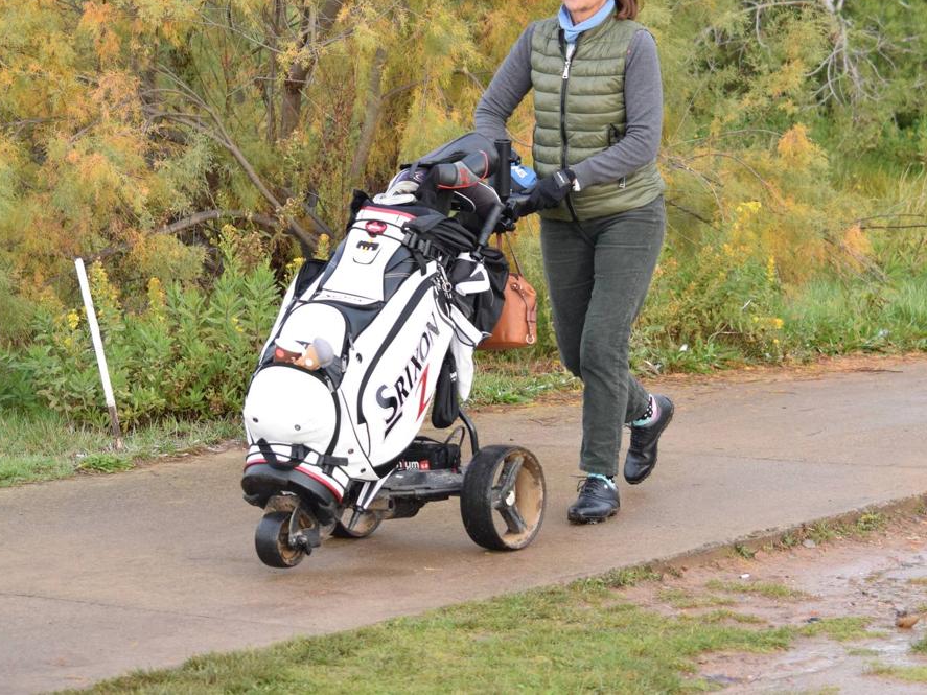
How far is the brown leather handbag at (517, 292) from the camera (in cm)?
1253.1
